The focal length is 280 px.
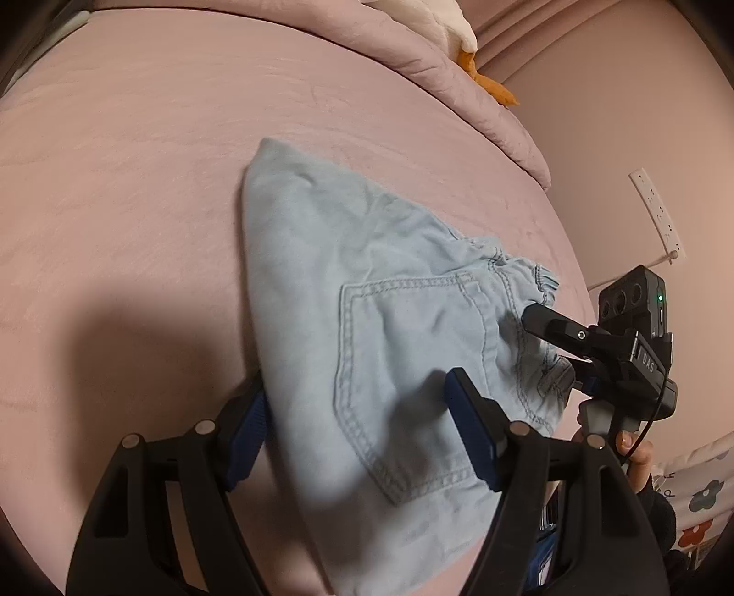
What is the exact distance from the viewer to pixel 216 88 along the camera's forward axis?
13.3 cm

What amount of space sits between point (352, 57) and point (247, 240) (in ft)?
1.208

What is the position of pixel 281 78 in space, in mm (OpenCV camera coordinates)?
(-74, -191, 179)

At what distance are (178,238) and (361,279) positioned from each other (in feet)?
0.267

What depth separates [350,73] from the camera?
0.258 m

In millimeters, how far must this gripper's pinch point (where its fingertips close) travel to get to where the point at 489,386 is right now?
71

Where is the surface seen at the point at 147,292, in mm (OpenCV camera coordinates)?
(-82, -3, 82)

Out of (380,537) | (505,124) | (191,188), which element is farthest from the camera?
(505,124)

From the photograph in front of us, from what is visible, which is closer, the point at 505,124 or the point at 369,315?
the point at 369,315

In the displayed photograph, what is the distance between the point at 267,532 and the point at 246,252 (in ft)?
0.368

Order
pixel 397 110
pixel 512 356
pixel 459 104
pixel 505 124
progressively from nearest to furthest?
1. pixel 512 356
2. pixel 397 110
3. pixel 459 104
4. pixel 505 124

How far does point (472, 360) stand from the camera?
13.9 centimetres

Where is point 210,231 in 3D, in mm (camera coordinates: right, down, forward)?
(-68, -30, 106)

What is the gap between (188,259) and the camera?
0.097m

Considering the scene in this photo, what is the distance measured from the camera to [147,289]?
0.268ft

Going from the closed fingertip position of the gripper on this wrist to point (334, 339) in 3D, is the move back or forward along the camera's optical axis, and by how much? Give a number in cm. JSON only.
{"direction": "back", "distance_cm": 3.1}

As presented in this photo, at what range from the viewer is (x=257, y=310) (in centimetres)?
9.5

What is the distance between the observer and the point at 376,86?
0.280 meters

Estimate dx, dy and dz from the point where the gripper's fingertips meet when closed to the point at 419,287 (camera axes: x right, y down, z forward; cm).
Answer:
(2.6, -4.1, 0.7)

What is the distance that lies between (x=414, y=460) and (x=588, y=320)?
0.625 meters

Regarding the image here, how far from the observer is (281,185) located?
10.8cm

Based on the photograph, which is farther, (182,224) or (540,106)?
(540,106)

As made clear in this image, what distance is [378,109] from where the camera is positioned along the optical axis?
0.250 meters

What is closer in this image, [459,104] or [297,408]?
[297,408]

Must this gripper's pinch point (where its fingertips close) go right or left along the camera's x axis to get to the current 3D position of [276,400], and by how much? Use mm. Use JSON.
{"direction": "left", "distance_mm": 30}

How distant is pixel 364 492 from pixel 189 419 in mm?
68

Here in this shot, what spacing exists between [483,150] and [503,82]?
117.8cm
